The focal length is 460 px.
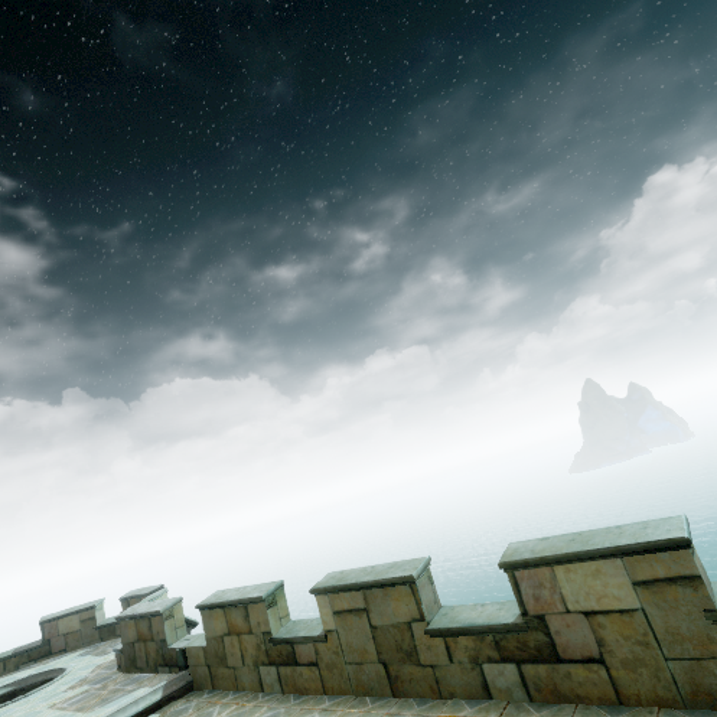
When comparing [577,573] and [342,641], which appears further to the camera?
[342,641]

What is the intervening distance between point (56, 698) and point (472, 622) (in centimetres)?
1176

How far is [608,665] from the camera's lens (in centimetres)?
595

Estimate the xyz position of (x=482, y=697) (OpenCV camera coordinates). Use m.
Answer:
(1.76, 4.97, 6.80)

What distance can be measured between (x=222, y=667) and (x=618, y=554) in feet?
28.4

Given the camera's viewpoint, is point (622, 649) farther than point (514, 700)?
No

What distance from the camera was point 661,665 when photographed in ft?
18.5

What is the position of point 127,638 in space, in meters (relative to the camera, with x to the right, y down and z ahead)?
(-6.36, 7.76, 12.27)

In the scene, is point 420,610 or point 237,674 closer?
point 420,610

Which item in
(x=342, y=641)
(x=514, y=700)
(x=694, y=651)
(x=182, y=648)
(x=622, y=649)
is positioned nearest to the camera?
(x=694, y=651)

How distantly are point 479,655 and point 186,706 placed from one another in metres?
6.83

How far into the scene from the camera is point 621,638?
5.89 m

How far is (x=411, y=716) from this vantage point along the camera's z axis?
22.6ft

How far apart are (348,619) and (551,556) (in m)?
3.90

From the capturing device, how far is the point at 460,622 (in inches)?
280

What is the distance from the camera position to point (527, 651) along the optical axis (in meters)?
6.49

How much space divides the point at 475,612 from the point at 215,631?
6.26 metres

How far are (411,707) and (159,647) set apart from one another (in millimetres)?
7525

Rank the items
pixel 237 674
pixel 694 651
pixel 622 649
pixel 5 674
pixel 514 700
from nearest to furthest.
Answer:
1. pixel 694 651
2. pixel 622 649
3. pixel 514 700
4. pixel 237 674
5. pixel 5 674

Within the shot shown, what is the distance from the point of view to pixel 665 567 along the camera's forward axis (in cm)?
567

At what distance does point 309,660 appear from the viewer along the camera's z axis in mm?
8641

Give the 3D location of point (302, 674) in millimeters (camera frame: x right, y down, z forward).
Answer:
(-1109, 6087, 8727)

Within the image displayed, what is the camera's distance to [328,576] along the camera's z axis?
8974mm
